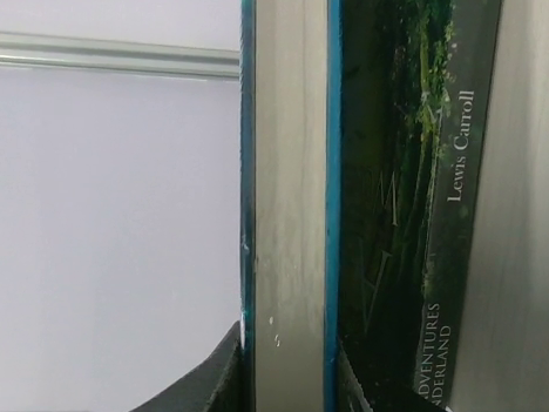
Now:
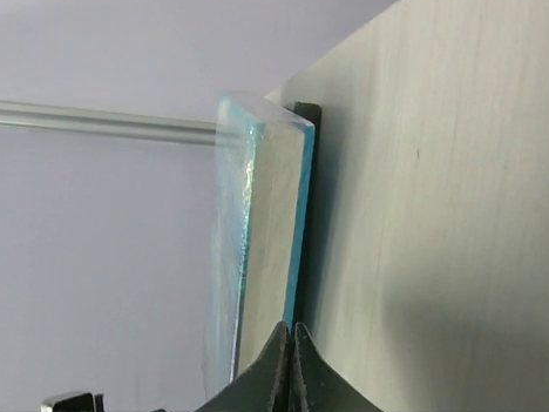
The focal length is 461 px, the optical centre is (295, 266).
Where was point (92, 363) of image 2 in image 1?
[118, 340]
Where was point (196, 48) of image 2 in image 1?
out of view
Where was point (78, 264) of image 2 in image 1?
[97, 225]
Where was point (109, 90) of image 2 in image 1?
[126, 16]
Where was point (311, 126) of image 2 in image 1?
out of view
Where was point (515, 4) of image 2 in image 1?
out of view
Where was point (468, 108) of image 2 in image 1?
out of view
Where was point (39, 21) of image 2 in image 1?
out of view
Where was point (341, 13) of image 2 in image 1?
out of view
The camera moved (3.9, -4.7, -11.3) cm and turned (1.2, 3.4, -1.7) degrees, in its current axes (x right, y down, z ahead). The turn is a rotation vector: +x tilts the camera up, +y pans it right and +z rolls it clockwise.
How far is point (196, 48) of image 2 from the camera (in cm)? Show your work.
Match in image 1: out of view, so can't triangulate
Estimated depth ≈ 68.3 cm
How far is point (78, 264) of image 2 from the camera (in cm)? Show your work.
Match in image 1: (97, 225)
Lens distortion: small
Without the rotation = (97, 225) rotated by (-1.2, -3.4, 1.7) degrees = (65, 227)
Parallax in y = 227 - 264 = -37 px
Pixels from centre = 227 - 266 = -39 px
Depth = (focal length × move down - pixels from centre × move ahead) / parallax = (461 × (-4.7) - (-39) × (-11.3)) / (-37) = (-2166.7 - 440.7) / (-37) = -2607.4 / (-37) = 70.5 cm
